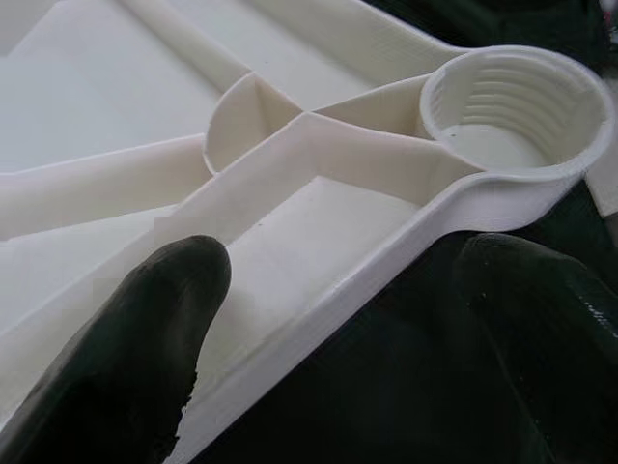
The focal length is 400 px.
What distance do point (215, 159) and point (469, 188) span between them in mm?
81

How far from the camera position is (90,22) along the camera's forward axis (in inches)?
7.52

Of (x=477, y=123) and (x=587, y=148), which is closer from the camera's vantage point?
(x=587, y=148)

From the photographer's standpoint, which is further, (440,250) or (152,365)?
(440,250)

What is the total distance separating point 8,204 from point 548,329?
0.533ft

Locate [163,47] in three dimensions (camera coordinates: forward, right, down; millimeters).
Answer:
(178, -68, -83)

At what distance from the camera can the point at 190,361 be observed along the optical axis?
7.2cm

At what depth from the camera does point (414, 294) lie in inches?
4.64

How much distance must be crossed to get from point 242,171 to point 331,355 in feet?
0.202

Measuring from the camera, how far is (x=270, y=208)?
131 millimetres

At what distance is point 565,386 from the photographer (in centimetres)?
6.1

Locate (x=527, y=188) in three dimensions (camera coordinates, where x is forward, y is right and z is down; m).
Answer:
(0.110, 0.060, -0.012)

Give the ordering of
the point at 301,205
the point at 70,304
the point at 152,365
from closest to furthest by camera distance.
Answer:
the point at 152,365
the point at 70,304
the point at 301,205

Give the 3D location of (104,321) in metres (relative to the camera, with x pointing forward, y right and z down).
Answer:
(0.062, -0.033, 0.014)

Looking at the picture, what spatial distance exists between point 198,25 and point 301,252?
123mm

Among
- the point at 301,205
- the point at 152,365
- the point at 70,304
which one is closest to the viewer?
the point at 152,365

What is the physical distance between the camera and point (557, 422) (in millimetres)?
62

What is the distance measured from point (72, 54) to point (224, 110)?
106 mm

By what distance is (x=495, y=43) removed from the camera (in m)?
0.156

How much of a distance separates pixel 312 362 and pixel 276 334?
0.023 metres

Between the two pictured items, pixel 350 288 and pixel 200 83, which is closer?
pixel 350 288

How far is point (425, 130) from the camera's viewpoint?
0.124m

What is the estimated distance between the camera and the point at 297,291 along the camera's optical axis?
112mm
